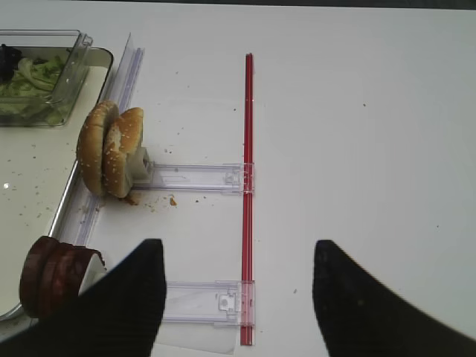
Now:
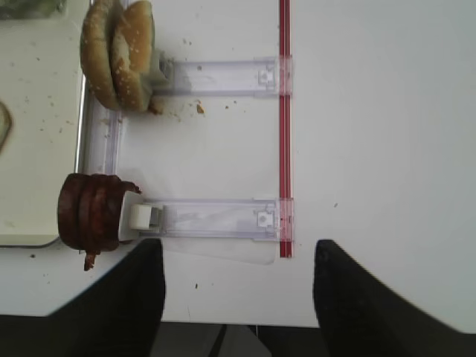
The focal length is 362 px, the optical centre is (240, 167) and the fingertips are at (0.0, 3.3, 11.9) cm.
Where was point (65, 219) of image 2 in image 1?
[27, 276]
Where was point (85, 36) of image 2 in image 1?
[87, 123]
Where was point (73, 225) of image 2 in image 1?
[34, 286]
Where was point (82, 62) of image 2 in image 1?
[79, 145]
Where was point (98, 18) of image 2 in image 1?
[100, 111]
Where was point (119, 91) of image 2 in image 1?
[105, 170]
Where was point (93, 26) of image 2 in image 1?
[95, 115]
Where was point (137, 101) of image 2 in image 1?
[119, 181]
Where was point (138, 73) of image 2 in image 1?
[125, 153]
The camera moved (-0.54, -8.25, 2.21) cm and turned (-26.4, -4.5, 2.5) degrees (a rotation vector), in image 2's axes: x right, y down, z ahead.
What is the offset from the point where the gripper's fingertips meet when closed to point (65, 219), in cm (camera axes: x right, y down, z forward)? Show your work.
In image 1: (27, 276)
Lens distortion: small
Without the rotation = (27, 276) rotated by (26.4, 4.5, -2.5) degrees = (71, 113)
Shift in y = 113 - 219 = -106 px
Pixels from centre = 113 - 167 = -54 px
Depth = (focal length * move down - pixels from centre * move ahead) / shift = (362 * (-8.25) - (-54) * 2.21) / (-106) = (-2986.5 - (-119.34)) / (-106) = -2867.16 / (-106) = 27.0 cm
Right of the camera = (x - centre x) * depth / focal length = (65 - 240) * 27.0 / 362 = -13.1 cm
Down from the camera = (y - centre y) * depth / focal length = (219 - 167) * 27.0 / 362 = 3.9 cm
From the fingertips = (right, down, depth) - fingertips = (-13.1, 3.9, 27.0) - (0.0, 3.3, 11.9) = (-13.1, 0.6, 15.1) cm
Is that point where the fingertips would close? no
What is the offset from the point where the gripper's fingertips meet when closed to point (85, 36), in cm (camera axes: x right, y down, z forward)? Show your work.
In image 1: (87, 123)
Lens distortion: small
Without the rotation = (87, 123) rotated by (26.4, 4.5, -2.5) degrees = (90, -58)
Shift in y = -58 - 36 = -94 px
Pixels from centre = -58 - 167 = -225 px
Depth = (focal length * move down - pixels from centre * move ahead) / shift = (362 * (-8.25) - (-225) * 2.21) / (-94) = (-2986.5 - (-497.25)) / (-94) = -2489.25 / (-94) = 26.5 cm
Right of the camera: about -11.2 cm
Down from the camera: about -9.4 cm
From the fingertips = (right, down, depth) - fingertips = (-11.2, -9.4, 26.5) - (0.0, 3.3, 11.9) = (-11.2, -12.7, 14.6) cm
Is that point where the fingertips would close? no
